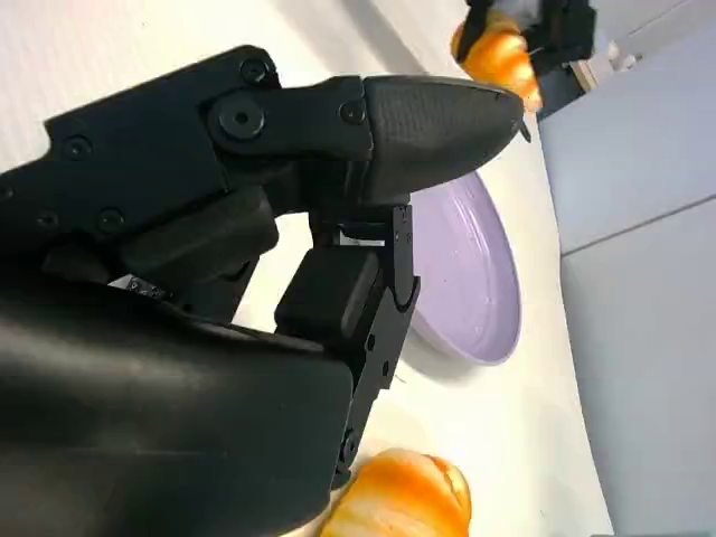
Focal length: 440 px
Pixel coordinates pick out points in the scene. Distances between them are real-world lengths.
| the spot at (508, 71) → the spot at (516, 39) length | 2.4 centimetres |
| the spot at (516, 39) depth (from camera) | 31.1 centimetres |
| measured depth of the spot at (508, 71) | 31.0 centimetres |
| lens-to-spot at (503, 60) distance | 30.9 centimetres |
